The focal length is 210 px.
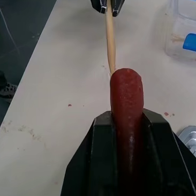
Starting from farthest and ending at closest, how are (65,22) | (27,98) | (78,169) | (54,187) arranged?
(65,22)
(27,98)
(54,187)
(78,169)

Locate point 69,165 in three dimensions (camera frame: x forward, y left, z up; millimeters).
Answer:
(67, 9, -21)

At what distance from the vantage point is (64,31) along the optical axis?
0.936ft

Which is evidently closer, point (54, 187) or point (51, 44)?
point (54, 187)

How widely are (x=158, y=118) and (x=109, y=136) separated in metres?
0.022

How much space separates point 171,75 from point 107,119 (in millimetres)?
203

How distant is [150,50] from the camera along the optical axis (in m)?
0.285

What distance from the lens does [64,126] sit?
0.677 feet

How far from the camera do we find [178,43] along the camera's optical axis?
284 mm

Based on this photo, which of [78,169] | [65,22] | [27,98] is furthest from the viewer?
[65,22]

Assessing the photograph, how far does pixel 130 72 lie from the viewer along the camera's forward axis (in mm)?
95

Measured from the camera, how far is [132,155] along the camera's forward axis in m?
0.076

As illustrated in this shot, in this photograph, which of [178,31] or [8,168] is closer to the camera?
[8,168]

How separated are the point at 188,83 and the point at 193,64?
38 mm

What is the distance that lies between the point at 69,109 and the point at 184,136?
0.118 meters

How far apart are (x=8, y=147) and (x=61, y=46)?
0.450 feet

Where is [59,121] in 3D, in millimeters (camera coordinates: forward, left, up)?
(208, 37, -23)

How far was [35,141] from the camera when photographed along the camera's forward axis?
0.194 metres

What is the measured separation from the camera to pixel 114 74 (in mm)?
97

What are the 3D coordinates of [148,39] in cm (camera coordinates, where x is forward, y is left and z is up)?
(29.8, -7.2, 8.4)

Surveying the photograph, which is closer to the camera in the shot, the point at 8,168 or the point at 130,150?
the point at 130,150

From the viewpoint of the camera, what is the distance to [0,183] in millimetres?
170

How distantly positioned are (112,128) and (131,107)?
0.016m
